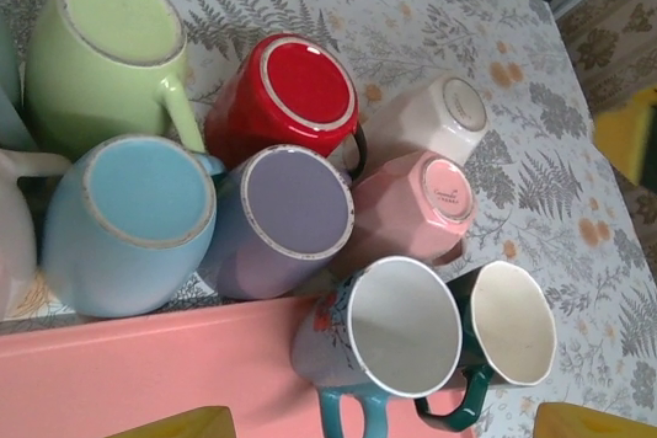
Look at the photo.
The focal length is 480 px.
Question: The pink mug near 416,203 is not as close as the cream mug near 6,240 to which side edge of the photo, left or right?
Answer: left

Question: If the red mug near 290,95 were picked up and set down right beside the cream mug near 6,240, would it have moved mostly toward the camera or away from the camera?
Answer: toward the camera

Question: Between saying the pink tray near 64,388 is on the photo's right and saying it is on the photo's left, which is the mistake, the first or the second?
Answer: the first

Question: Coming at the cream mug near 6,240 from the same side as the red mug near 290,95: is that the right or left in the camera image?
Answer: right

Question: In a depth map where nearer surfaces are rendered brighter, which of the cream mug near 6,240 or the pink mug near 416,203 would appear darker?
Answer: the pink mug

